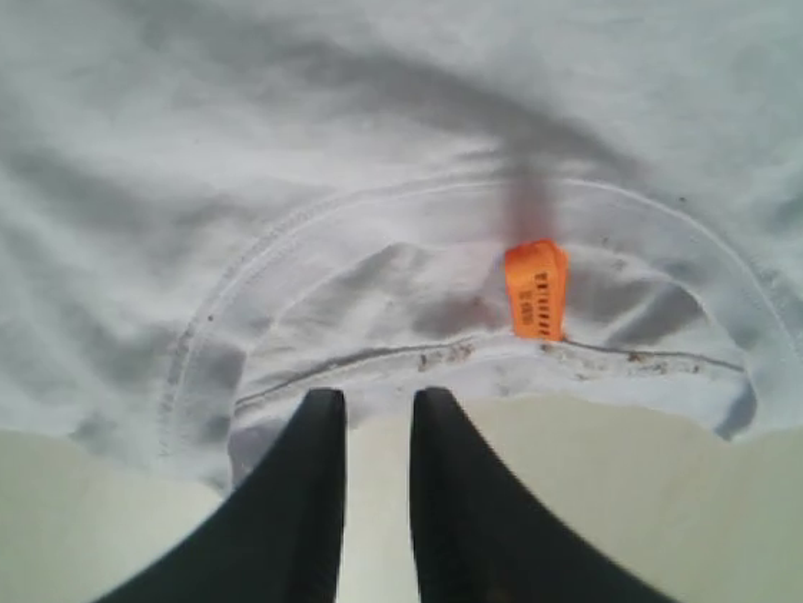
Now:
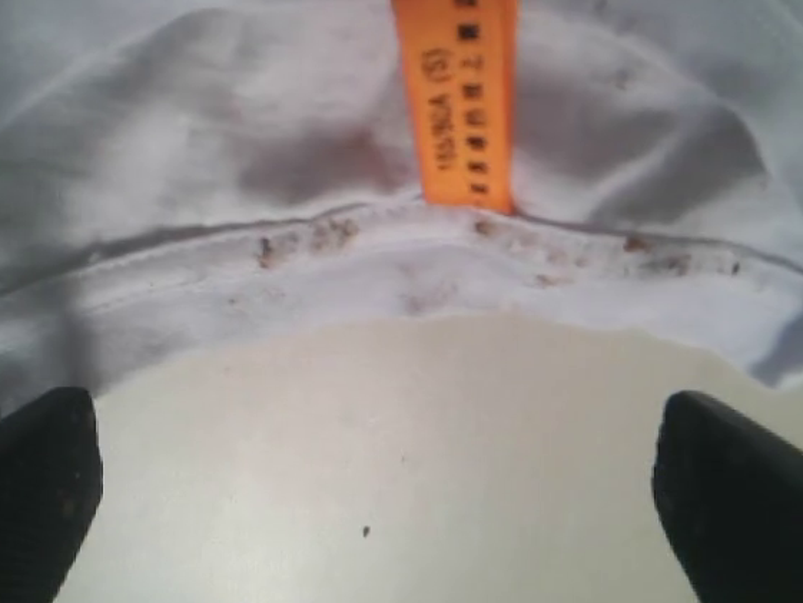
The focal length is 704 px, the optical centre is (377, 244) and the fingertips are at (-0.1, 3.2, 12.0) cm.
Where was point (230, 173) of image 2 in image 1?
[407, 322]
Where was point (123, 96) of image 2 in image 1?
[355, 286]
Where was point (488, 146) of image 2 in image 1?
[550, 317]
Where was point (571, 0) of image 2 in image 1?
[589, 239]
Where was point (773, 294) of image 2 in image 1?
[721, 383]
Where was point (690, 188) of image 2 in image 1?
[663, 325]
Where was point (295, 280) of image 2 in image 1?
[436, 377]
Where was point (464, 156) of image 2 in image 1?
[537, 320]
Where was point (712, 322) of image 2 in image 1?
[685, 401]
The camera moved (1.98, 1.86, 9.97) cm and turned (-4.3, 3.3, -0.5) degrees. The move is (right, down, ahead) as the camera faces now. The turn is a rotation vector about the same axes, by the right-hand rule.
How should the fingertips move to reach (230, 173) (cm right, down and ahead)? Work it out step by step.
Match in image 1: (407, 322)
Lens distortion: small
Corrected for the turn = (407, 322) rotated by (4.3, -3.3, 0.5) degrees = (366, 269)
Shift in x = 366 − 230 = 136 px
Pixels from centre = 366 − 377 = -11 px
Depth = (focal length × move right − pixels from centre × move ahead) / shift = (704 × 1.98 − (-11) × 9.97) / 136 = (1393.92 − (-109.67)) / 136 = 1503.59 / 136 = 11.1 cm
Right of the camera = (x − centre x) × depth / focal length = (230 − 377) × 11.1 / 704 = -2.3 cm
Down from the camera = (y − centre y) × depth / focal length = (173 − 244) × 11.1 / 704 = -1.1 cm
Offset = (right, down, depth) − fingertips = (-2.3, -1.1, 11.1) − (-0.1, 3.2, 12.0) = (-2.2, -4.3, -0.9) cm
Between the fingers? no
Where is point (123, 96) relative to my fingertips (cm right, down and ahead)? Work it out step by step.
Match in image 1: (355, 286)
Lens distortion: small
Corrected for the turn = (355, 286) rotated by (4.3, -3.3, 0.5) degrees = (314, 233)
Shift in x = 314 − 123 = 191 px
Pixels from centre = 314 − 377 = -63 px
Depth = (focal length × move right − pixels from centre × move ahead) / shift = (704 × 1.98 − (-63) × 9.97) / 191 = (1393.92 − (-628.11)) / 191 = 2022.03 / 191 = 10.6 cm
Right of the camera = (x − centre x) × depth / focal length = (123 − 377) × 10.6 / 704 = -3.8 cm
Down from the camera = (y − centre y) × depth / focal length = (96 − 244) × 10.6 / 704 = -2.2 cm
Offset = (right, down, depth) − fingertips = (-3.8, -2.2, 10.6) − (-0.1, 3.2, 12.0) = (-3.7, -5.4, -1.4) cm
Between the fingers? no
